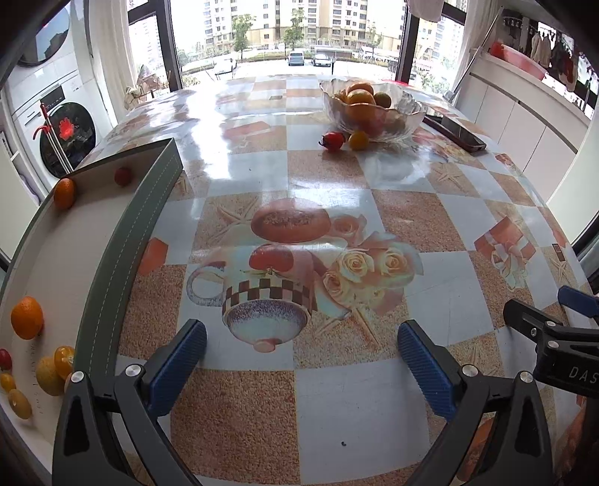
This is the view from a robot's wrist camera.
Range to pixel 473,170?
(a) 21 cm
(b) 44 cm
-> a
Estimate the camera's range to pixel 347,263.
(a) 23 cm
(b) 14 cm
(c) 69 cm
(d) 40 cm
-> b
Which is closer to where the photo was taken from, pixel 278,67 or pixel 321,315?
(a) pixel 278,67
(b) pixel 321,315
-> b
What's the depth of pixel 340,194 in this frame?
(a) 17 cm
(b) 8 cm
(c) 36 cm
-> a
